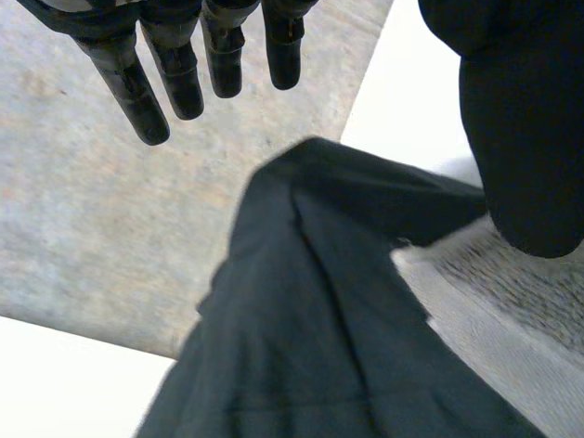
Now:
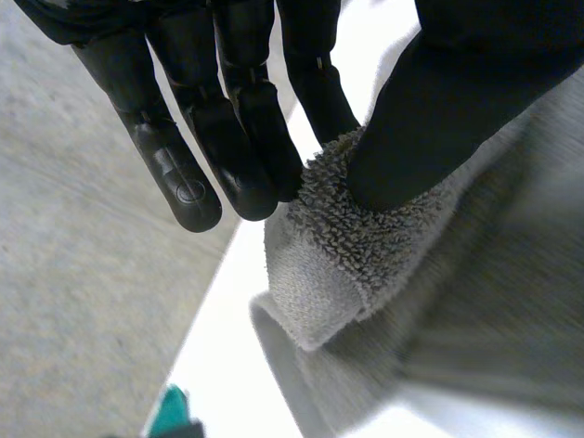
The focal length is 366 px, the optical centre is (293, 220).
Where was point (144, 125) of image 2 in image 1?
moved
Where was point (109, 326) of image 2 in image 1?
[254, 121]
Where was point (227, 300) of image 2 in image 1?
[411, 50]
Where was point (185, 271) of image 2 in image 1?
[334, 52]
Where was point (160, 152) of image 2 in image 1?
moved
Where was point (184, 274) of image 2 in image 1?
[333, 56]
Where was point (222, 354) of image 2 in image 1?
[426, 95]
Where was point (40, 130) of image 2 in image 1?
out of view
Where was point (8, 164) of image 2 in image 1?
out of view
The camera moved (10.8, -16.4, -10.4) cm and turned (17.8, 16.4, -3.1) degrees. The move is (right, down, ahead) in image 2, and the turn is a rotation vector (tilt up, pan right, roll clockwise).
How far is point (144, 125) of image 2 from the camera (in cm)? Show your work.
In image 1: it moved, so can't triangulate
Depth ~ 12.2 cm
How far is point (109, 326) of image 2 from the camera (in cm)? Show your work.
In image 1: (254, 121)
Lens distortion: small
With the camera's turn undone = (254, 121) rotated by (-17.8, -16.4, 3.1) degrees = (147, 230)
Parallax in y = 230 - 326 = -96 px
Pixels from centre = 230 - 220 = 10 px
Depth = (focal length * move down - pixels from centre * move ahead) / parallax = (366 * (-16.4) - 10 * (-10.4)) / (-96) = (-6002.4 - (-104)) / (-96) = -5898.4 / (-96) = 61.4 cm
